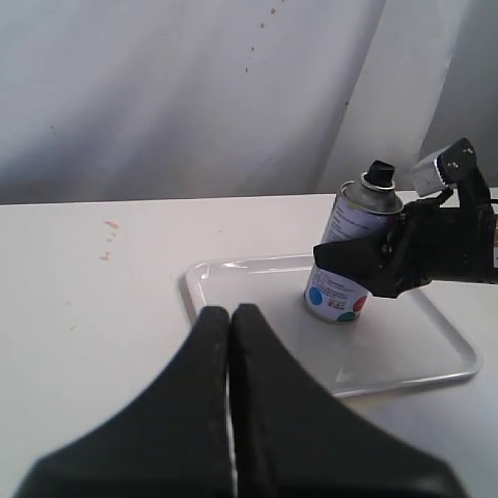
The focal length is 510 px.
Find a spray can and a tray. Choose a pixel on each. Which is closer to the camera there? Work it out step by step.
Spray can: pixel (366, 206), depth ≈ 44.4 cm
Tray: pixel (403, 344), depth ≈ 53.6 cm
Compare the depths: 44.4 < 53.6
Closer: spray can
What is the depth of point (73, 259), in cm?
59.5
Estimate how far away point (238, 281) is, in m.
0.60
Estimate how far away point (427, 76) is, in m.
0.89
